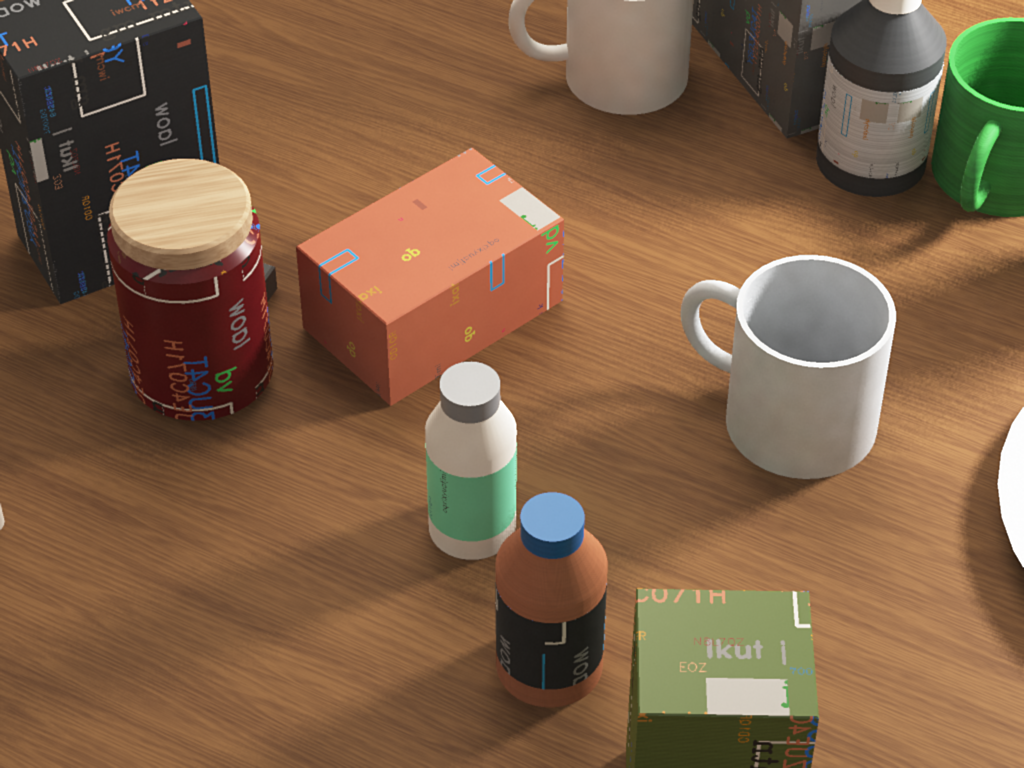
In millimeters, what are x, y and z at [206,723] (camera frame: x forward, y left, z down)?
(1190, 151, 167)

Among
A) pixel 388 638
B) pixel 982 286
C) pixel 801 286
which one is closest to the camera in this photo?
pixel 388 638

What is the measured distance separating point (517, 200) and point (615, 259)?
89 millimetres

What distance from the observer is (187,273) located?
1.244 meters

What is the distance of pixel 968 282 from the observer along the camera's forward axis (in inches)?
55.26

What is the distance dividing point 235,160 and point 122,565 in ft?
1.046

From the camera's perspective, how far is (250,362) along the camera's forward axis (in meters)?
1.309

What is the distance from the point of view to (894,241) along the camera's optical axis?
142.7 cm

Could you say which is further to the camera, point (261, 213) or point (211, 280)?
point (261, 213)

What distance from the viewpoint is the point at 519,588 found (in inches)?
44.95

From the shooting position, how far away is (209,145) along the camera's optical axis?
1367mm

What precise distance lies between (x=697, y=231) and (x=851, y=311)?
6.07 inches

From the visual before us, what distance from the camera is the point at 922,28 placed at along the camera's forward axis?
138.6cm

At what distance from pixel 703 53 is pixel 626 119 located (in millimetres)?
83

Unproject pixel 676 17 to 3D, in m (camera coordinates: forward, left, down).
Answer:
(1.463, -0.100, -0.222)

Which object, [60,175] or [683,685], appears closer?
[683,685]

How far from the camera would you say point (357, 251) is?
1.326m
